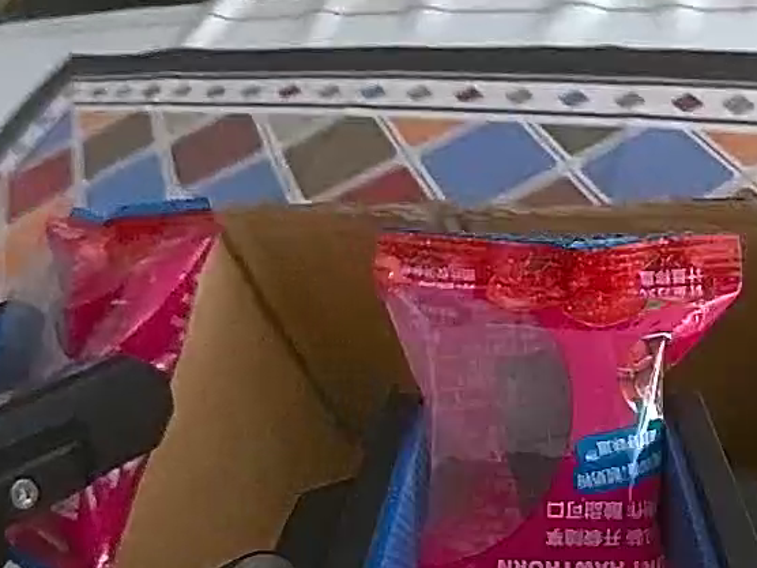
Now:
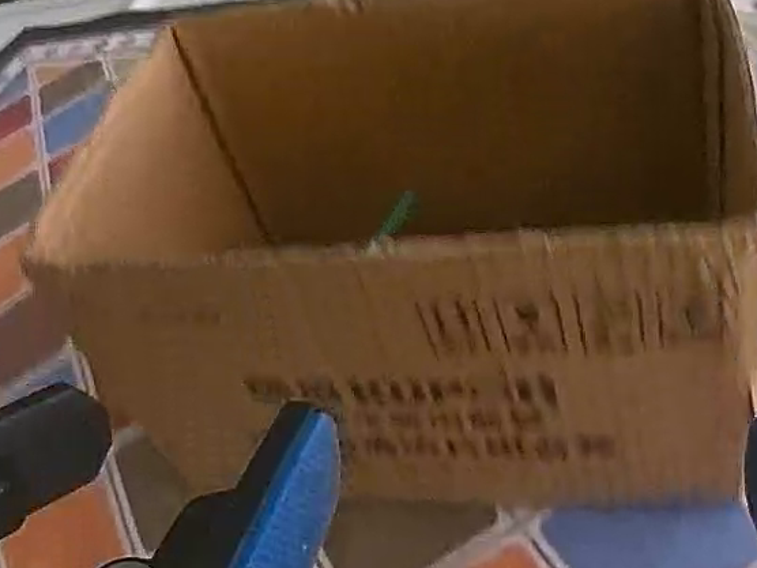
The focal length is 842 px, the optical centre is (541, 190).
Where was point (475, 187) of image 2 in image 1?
hidden
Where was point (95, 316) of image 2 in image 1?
out of view
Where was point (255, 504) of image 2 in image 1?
on the gripper
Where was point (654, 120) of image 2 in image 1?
out of view
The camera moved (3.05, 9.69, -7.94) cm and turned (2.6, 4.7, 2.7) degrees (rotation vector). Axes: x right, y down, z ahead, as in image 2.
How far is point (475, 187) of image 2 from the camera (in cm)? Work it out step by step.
Match in image 1: hidden, so can't triangulate
Depth ≈ 38.3 cm
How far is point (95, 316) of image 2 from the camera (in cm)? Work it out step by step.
Match in image 1: out of view, so can't triangulate
Depth ≈ 24.1 cm
